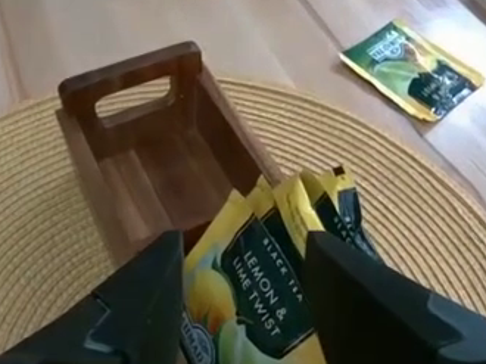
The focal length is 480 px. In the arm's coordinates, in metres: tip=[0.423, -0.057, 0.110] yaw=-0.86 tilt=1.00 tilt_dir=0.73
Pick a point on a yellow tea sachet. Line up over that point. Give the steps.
Yellow tea sachet: pixel (411, 70)
Going straight down, the gripper lands at: (244, 349)
Offset right in the picture ≈ 0.120 m
Offset up in the picture ≈ 0.194 m
Picture right, in the arm's axes = (cos(yaw), sin(yaw)) = (cos(-0.86), sin(-0.86)) = (0.652, -0.758)
Picture up, in the arm's axes = (-sin(yaw), cos(yaw)) = (0.758, 0.652)
Move = offset right × picture right + offset up × picture up = 0.120 × (0.652, -0.758) + 0.194 × (0.758, 0.652) = (0.225, 0.036) m
Target = tip + move = (0.423, -0.057) + (0.225, 0.036) = (0.648, -0.021) m
Length of the move = √(0.225² + 0.036²) = 0.228 m
Already lined up (within 0.02 m)? 0.228 ≥ 0.02, so no
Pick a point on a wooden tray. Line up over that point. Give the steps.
Wooden tray: pixel (162, 155)
Going straight down, the gripper lands at: (244, 349)
Offset right in the picture ≈ -0.039 m
Offset up in the picture ≈ 0.117 m
Picture right, in the arm's axes = (cos(yaw), sin(yaw)) = (cos(-0.86), sin(-0.86)) = (0.652, -0.758)
Picture up, in the arm's axes = (-sin(yaw), cos(yaw)) = (0.758, 0.652)
Move = offset right × picture right + offset up × picture up = -0.039 × (0.652, -0.758) + 0.117 × (0.758, 0.652) = (0.063, 0.106) m
Target = tip + move = (0.423, -0.057) + (0.063, 0.106) = (0.486, 0.049) m
Length of the move = √(0.063² + 0.106²) = 0.123 m
Already lined up (within 0.02 m)? 0.123 ≥ 0.02, so no
